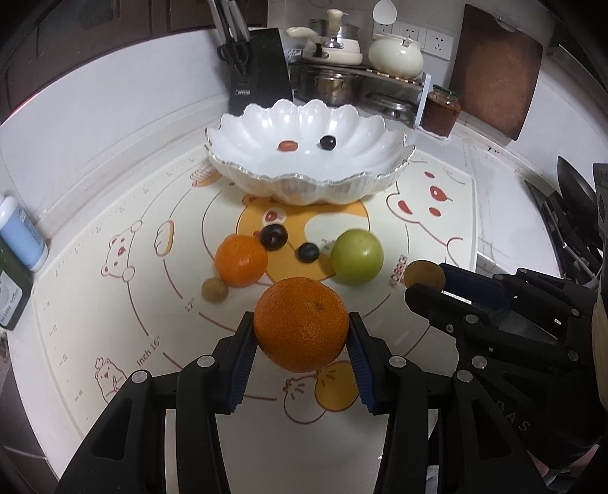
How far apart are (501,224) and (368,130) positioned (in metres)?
0.286

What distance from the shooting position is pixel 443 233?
0.860 ft

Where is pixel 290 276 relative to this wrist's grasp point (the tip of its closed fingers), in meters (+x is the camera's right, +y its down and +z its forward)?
(-0.010, -0.018, 0.085)

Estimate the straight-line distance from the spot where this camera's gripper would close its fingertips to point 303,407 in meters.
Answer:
0.076

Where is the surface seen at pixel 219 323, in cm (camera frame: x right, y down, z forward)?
(-6.9, 5.5, 18.4)

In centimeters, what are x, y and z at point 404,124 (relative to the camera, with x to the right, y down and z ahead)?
(28.9, -37.4, 53.3)

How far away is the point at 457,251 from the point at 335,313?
229mm

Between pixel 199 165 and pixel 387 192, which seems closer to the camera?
pixel 387 192

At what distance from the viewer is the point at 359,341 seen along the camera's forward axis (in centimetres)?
9.4

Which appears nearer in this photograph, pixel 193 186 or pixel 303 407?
pixel 303 407

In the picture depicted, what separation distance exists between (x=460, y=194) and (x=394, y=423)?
0.406 m

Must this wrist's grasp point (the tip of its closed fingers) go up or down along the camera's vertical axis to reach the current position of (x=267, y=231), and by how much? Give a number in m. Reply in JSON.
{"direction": "up", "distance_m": 0.060}

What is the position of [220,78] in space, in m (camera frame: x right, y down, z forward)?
(-0.197, -0.440, 0.424)

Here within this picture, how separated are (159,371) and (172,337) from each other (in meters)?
0.033

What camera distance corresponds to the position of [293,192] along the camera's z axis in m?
0.213

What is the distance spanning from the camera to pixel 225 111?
0.484 meters

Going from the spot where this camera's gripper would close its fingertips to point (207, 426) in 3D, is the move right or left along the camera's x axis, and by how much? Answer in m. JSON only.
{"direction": "left", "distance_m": 0.025}

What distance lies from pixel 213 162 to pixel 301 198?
11.2 cm

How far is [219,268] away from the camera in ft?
0.613

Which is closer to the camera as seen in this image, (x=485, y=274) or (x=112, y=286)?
(x=112, y=286)

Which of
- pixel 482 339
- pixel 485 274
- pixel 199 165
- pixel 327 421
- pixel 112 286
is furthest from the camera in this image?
pixel 199 165

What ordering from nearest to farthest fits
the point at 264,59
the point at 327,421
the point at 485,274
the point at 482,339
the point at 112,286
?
1. the point at 482,339
2. the point at 327,421
3. the point at 112,286
4. the point at 485,274
5. the point at 264,59

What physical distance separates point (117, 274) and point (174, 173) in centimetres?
19.8

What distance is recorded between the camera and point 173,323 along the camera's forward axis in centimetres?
18.0

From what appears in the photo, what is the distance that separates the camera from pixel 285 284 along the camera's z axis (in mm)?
110

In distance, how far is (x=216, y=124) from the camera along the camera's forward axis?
459 mm

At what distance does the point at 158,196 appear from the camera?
11.33 inches
